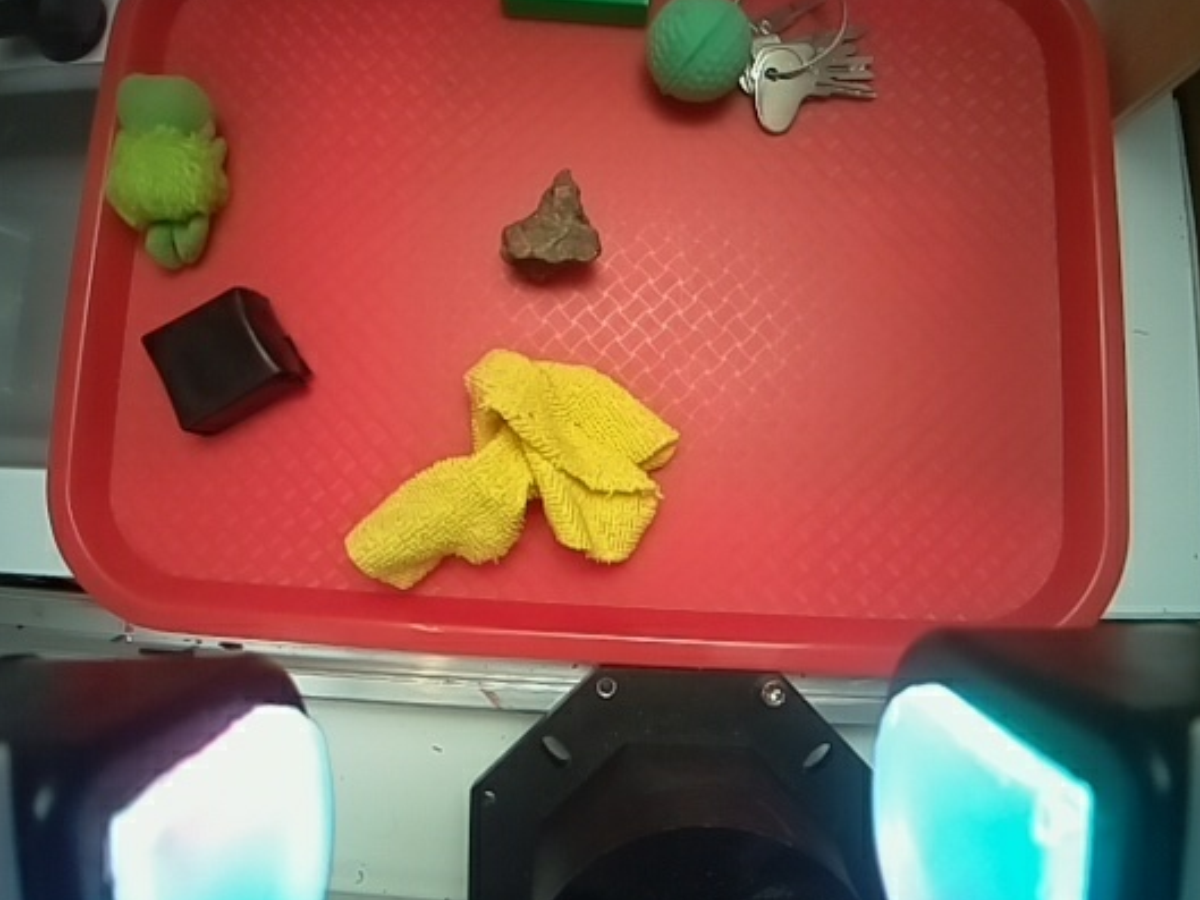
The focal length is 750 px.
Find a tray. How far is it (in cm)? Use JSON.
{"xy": [1085, 334], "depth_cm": 28.1}
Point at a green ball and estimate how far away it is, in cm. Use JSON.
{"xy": [699, 46], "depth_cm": 28.0}
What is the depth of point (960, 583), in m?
0.281
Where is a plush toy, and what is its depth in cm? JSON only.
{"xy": [162, 168], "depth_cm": 27.9}
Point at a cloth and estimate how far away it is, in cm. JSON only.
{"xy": [529, 470], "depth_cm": 26.0}
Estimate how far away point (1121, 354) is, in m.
0.276
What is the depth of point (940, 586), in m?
0.282
